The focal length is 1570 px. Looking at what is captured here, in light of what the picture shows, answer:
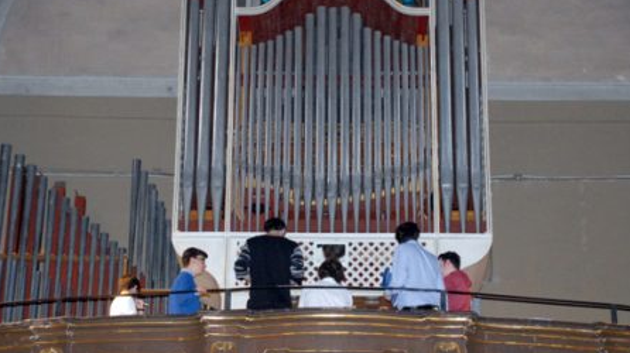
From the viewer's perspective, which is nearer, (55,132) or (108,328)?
(108,328)

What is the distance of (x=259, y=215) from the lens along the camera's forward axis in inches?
515

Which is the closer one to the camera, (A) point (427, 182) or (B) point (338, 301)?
(B) point (338, 301)

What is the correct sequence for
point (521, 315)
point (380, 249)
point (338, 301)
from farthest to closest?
point (521, 315), point (380, 249), point (338, 301)

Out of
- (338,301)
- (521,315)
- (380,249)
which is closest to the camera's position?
(338,301)

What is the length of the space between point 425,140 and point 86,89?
465cm

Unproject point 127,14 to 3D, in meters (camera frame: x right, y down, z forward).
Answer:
(-2.02, -1.74, 16.99)

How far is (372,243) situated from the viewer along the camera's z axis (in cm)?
1286

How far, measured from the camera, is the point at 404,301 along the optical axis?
420 inches

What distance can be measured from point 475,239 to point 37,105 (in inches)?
227

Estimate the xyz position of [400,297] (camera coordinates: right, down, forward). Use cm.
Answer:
(58, 83, 1073)

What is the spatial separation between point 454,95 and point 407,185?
1.08m

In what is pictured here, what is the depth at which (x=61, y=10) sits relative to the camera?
17018 mm

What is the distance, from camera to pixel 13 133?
16393mm

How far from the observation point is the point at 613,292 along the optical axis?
15.6 metres

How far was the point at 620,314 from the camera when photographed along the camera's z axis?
15.5m

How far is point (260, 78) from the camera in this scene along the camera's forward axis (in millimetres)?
13841

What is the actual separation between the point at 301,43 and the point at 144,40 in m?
3.24

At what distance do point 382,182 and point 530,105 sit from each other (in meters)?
3.79

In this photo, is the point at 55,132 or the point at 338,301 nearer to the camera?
the point at 338,301

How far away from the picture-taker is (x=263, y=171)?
13280mm

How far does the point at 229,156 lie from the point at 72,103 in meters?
3.79

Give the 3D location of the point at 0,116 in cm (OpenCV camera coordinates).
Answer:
(-328, -63, 1644)
